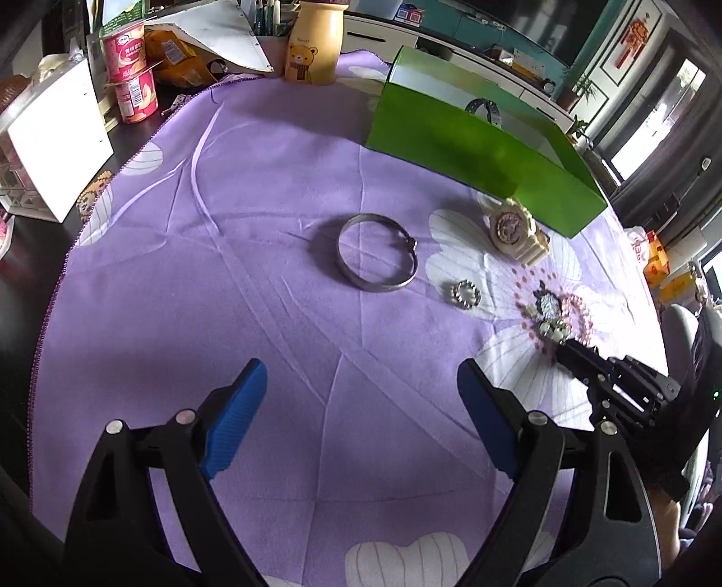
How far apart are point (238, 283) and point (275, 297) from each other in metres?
0.025

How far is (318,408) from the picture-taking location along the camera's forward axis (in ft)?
0.441

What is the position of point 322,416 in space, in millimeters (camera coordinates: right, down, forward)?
(-20, 68, 133)

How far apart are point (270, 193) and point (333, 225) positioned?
5.4 centimetres

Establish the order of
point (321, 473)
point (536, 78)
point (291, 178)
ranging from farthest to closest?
1. point (536, 78)
2. point (291, 178)
3. point (321, 473)

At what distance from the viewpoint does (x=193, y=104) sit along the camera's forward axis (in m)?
0.221

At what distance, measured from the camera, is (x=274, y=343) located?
14.4 cm

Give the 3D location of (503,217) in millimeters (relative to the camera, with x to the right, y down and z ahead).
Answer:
(123, -60, 213)

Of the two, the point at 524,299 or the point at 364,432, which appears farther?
the point at 524,299

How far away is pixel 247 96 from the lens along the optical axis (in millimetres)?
249

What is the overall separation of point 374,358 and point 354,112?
0.873ft

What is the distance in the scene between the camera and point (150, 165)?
6.86 inches

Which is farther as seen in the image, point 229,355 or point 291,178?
point 291,178

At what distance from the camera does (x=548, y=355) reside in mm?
187

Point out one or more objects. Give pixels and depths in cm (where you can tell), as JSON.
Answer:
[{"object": "green box", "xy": [478, 153], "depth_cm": 21.9}, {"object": "bear jar", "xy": [315, 40]}, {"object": "white box", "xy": [49, 140]}, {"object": "bangle", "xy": [377, 258]}, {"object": "dark watch", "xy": [483, 108]}]

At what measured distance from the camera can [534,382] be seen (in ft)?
0.567

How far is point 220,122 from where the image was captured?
216 mm

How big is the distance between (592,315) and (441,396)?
22.4cm
